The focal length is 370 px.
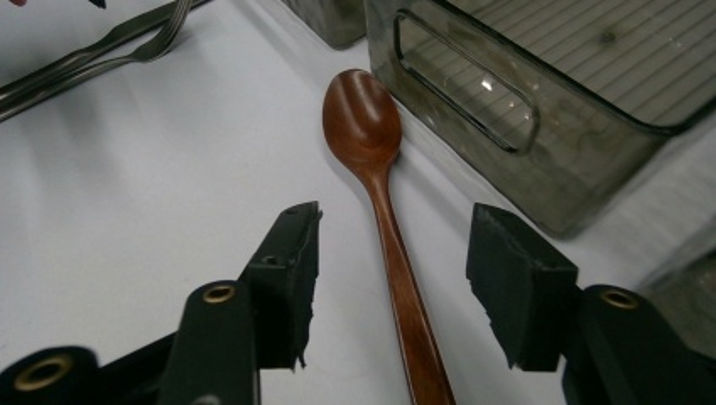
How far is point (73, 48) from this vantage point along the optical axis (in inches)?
11.44

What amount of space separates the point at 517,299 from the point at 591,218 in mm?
109

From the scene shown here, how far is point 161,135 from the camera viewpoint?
232 millimetres

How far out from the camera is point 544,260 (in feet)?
0.23

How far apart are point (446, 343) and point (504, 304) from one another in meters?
0.08

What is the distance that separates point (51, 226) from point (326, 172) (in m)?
0.16

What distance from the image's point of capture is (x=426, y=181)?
190 mm

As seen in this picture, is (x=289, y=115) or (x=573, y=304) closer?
(x=573, y=304)

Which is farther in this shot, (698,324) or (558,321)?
(698,324)

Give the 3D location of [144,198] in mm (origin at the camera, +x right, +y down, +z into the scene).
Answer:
(-122, -2, 209)

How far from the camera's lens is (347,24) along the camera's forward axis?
0.774ft

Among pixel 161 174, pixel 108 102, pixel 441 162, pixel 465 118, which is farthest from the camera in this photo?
pixel 108 102

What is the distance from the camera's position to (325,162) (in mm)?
204

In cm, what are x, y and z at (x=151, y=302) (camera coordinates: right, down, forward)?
(-10.0, 4.9, 17.7)

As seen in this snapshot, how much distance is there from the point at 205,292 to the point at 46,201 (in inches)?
8.57

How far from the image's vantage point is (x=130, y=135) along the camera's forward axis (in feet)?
0.77

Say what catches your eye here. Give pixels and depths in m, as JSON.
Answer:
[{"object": "wooden spoon", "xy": [384, 221], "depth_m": 0.171}]

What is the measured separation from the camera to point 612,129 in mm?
108
